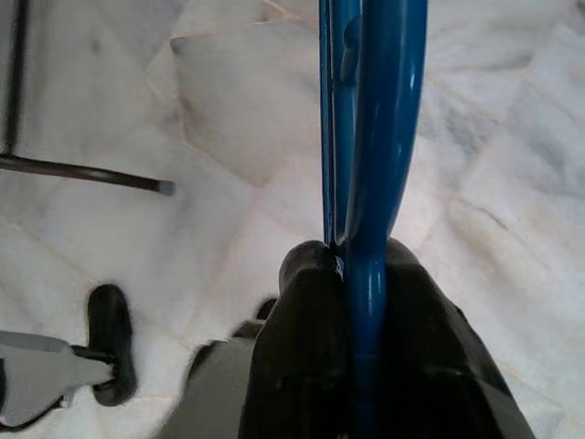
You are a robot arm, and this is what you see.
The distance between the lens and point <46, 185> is 66.4cm.
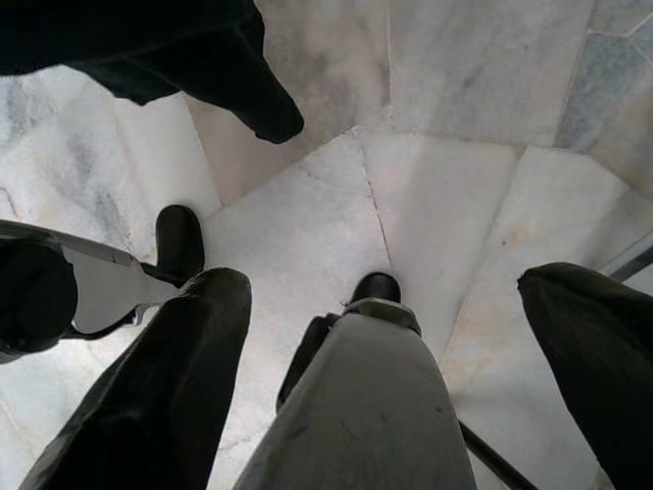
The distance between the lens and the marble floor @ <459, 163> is 58.7cm.
